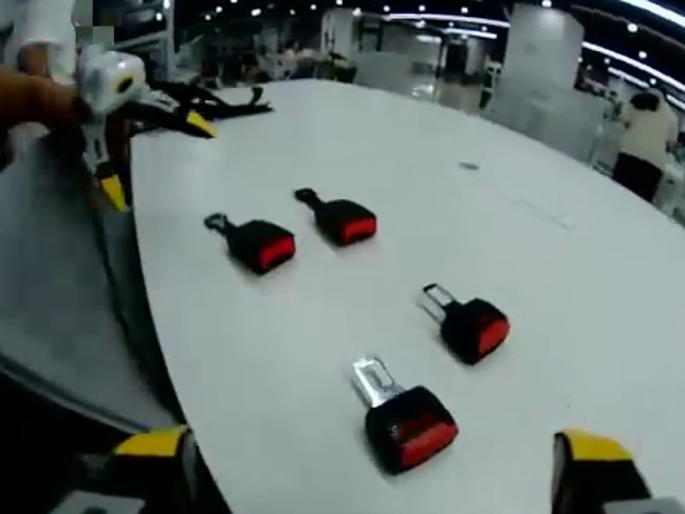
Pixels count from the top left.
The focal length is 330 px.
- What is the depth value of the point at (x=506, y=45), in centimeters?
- 389.2 centimeters
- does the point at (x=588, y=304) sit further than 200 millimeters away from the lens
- Yes
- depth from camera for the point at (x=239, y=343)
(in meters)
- 0.272 meters
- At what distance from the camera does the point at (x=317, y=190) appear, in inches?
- 20.1 inches
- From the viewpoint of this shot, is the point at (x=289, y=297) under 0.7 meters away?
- Yes
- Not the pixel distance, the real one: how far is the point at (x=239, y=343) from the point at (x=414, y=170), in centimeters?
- 46.9 centimeters
